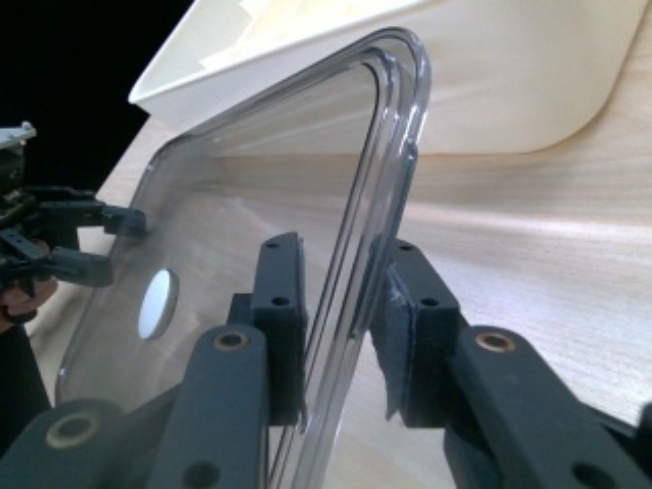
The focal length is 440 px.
what is distance of the surface at column 123, row 41 to the camera
Report lengths in inches. Just the number.
=> 43.1
What is the true 3D distance from the surface at column 123, row 41 to the surface at column 243, row 247, in inches? Just the number.
=> 43.2
Give the depth of the surface at column 243, row 247 relative to the camera. Report lengths in inches. Just the number.
=> 9.9
Please report the distance between the lens and the surface at column 119, row 125. Report lengths in inches. Just the number.
=> 44.1
Which object has the greater depth, the surface at column 227, row 208 or the surface at column 591, row 394?
=> surface at column 227, row 208
How far into the scene is the surface at column 269, row 123, counting from the camera, in inches? Just the number.
=> 9.1
